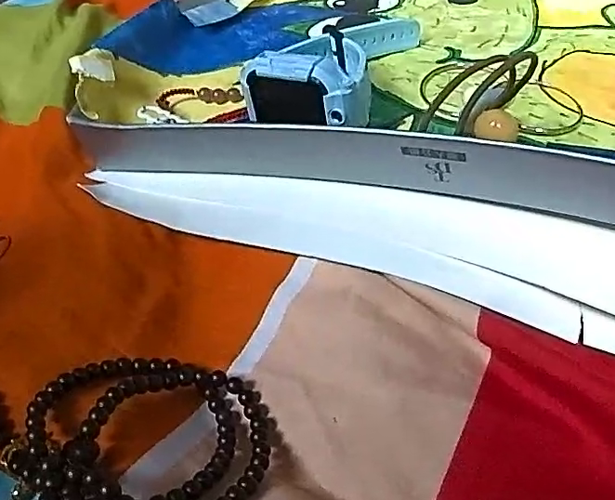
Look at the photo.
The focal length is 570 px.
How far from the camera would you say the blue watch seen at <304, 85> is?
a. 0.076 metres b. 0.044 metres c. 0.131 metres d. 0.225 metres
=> d. 0.225 metres
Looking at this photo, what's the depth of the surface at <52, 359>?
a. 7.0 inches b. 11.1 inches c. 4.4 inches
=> a. 7.0 inches
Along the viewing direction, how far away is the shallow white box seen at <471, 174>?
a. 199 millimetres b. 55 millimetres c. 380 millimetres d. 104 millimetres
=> a. 199 millimetres
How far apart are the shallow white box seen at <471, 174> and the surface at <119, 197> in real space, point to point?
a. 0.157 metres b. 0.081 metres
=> a. 0.157 metres
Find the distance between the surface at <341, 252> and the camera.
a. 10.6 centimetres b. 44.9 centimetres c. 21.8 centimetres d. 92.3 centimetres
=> c. 21.8 centimetres
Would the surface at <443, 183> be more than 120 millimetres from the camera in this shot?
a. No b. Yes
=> b. Yes
